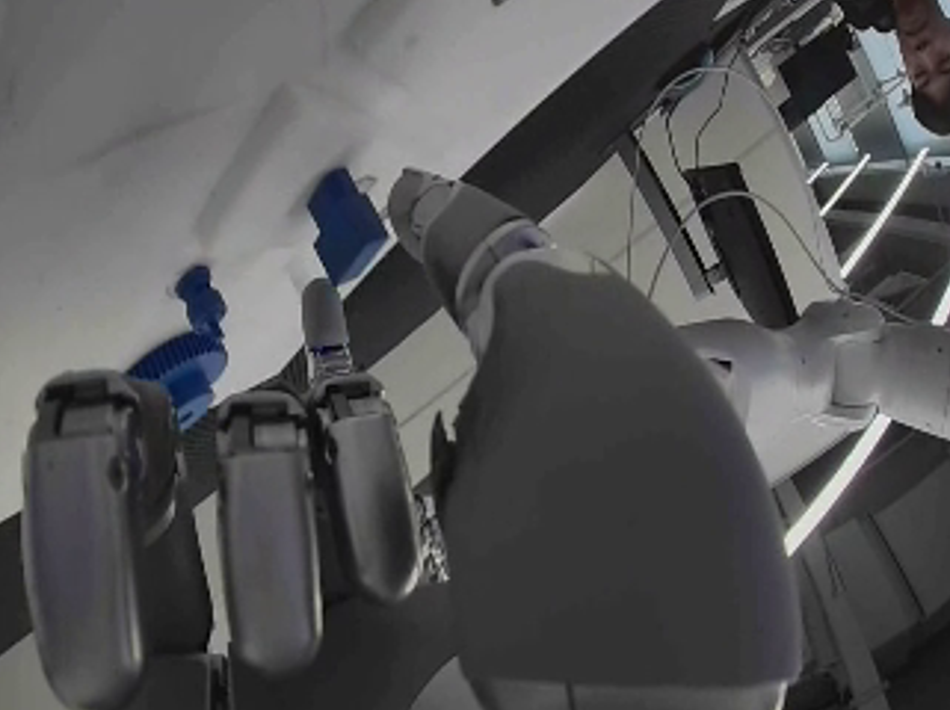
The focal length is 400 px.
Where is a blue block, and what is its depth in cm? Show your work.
Location: (347, 223)
Edge pixels: (317, 187), (365, 265)
Span in the image = √((365 − 317)² + (265 − 187)²) = 92 px
Real span ≈ 3.0 cm
Distance = focal length × real span / span in the image = 400 × 3.0 / 92 = 13.0 cm
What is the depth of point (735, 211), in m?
0.495
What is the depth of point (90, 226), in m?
0.074
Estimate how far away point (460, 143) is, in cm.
19.2
